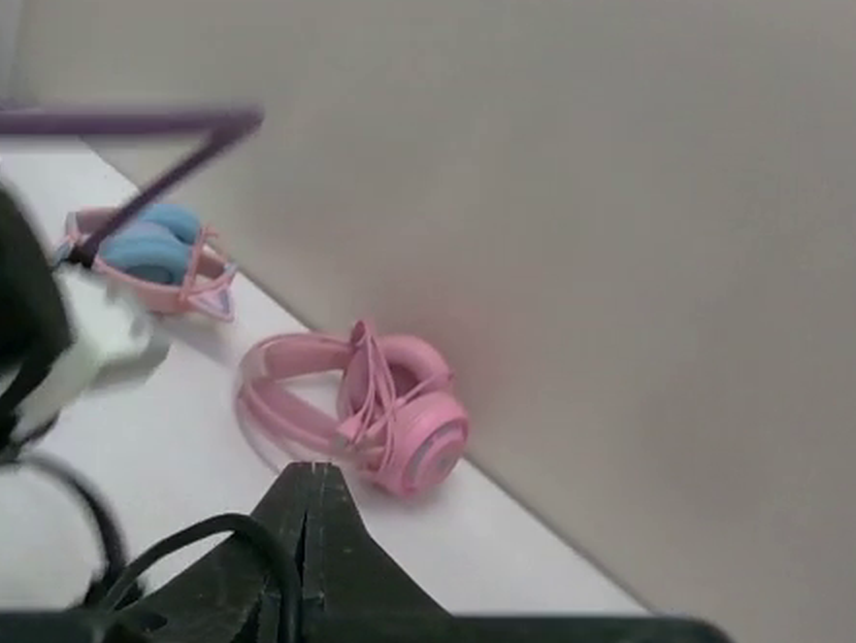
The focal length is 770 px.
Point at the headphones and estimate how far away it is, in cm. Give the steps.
Location: (404, 428)
Edges: (255, 346), (465, 443)
Span in the image = √((465 - 255)² + (443 - 346)²) = 231 px
Real span ≈ 21.1 cm
Depth = focal length × real span / span in the image = 770 × 21.1 / 231 = 70.3 cm
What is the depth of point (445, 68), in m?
0.659
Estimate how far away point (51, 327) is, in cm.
24.1
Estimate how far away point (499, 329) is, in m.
0.736
